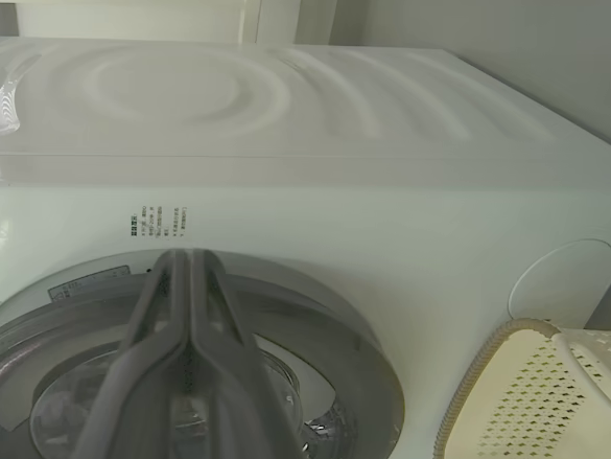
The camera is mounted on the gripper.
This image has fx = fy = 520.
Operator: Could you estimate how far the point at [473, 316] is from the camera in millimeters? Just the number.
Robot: 571
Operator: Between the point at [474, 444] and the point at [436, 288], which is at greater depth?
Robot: point at [474, 444]
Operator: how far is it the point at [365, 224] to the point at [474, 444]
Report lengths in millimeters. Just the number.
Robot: 358
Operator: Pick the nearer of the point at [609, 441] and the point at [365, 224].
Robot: point at [365, 224]
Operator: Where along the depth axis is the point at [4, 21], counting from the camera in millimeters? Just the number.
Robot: 1161
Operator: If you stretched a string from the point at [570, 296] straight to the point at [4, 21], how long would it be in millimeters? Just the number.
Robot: 1316
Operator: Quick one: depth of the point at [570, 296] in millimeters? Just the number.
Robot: 588
